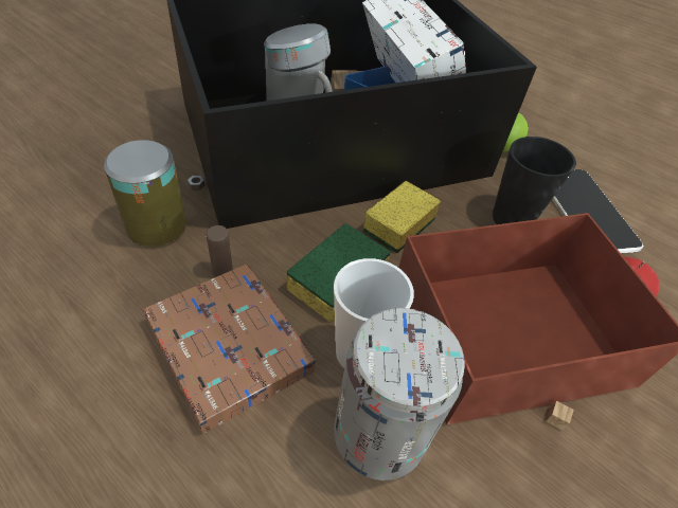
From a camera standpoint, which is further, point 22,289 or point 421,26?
point 421,26

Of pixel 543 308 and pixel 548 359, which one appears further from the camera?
pixel 543 308

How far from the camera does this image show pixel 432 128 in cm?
62.7

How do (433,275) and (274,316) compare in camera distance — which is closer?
(274,316)

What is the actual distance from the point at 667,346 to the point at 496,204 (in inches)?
10.46

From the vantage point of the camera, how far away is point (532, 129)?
2.718 ft

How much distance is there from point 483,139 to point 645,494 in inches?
17.04

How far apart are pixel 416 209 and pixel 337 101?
0.170 metres

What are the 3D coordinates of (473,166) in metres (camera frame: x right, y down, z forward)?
(0.186, -0.122, 0.709)

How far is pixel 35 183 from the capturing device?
25.79 inches

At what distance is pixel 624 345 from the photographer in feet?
1.768

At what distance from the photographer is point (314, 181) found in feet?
2.041

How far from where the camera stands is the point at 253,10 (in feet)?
2.395

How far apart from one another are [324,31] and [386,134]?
0.538 ft

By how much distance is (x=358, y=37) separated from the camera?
825mm

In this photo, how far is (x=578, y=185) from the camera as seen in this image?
2.388 feet

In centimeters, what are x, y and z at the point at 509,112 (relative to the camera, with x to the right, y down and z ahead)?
(21.8, -18.2, 65.4)
